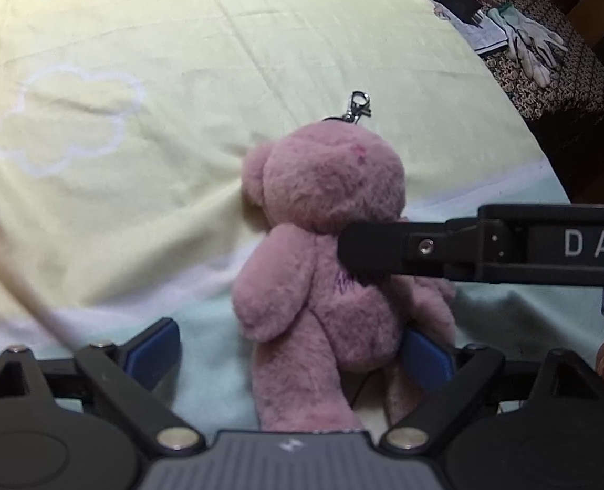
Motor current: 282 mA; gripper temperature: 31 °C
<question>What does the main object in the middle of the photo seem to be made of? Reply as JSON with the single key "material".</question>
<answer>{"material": "soft plush fabric"}</answer>
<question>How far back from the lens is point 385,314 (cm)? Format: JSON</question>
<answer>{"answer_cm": 13.9}</answer>
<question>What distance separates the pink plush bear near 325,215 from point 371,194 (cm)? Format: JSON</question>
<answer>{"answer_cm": 2.0}</answer>
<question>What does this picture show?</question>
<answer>A pink plush bear lying on a pastel cloth, with a black gripper in front of it and a black tool reaching across it from the right.</answer>
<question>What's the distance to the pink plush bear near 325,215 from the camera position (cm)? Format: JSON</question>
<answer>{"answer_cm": 14.6}</answer>
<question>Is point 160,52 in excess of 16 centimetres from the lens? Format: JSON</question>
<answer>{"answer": true}</answer>
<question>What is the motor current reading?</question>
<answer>282 mA</answer>
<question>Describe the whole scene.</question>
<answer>A pink plush bear with a metal clip at its head lies on a pale yellow and light blue cloth. Black gripper parts with blue pads are at the bottom, and a black bar-like tool reaches in from the right across the bear. Some pale gloves lie on a patterned surface in the top right corner.</answer>
